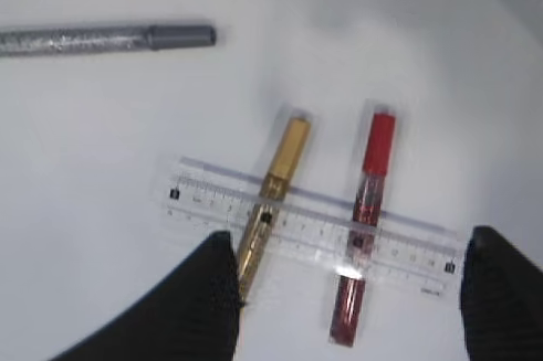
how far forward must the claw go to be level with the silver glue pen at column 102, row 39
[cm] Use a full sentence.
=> In the gripper's forward direction, the gap from the tips to the silver glue pen at column 102, row 39 measures 18.8 cm.
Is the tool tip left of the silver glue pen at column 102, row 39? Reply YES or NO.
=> NO
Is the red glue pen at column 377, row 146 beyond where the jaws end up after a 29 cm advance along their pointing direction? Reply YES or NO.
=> NO
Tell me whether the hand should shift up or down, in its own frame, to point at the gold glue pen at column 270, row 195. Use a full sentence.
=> To aim directly at the gold glue pen at column 270, row 195, the end effector must shift, in its own frame, down.
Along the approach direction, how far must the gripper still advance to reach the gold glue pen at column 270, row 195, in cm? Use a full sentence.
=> Along where the gripper points, the separation between its tips and the gold glue pen at column 270, row 195 is 15.3 cm.
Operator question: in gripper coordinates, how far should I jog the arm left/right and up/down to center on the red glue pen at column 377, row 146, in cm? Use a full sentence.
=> In the tool frame, pointing the fingers straight at the red glue pen at column 377, row 146 calls for a shift of 1.9 cm to the right and 5.2 cm down.
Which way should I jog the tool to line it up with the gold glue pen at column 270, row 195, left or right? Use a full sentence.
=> The gold glue pen at column 270, row 195 lies to the gripper's left.
